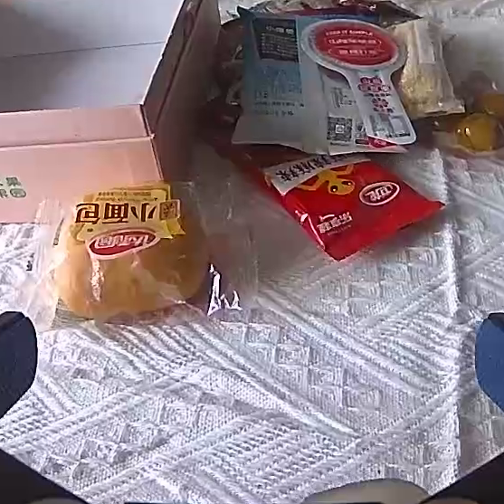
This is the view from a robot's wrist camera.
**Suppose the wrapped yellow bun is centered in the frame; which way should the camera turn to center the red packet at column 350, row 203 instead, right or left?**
right

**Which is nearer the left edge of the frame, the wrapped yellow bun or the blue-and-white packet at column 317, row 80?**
the wrapped yellow bun

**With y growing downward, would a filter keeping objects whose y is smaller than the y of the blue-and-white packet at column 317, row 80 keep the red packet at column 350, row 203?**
no

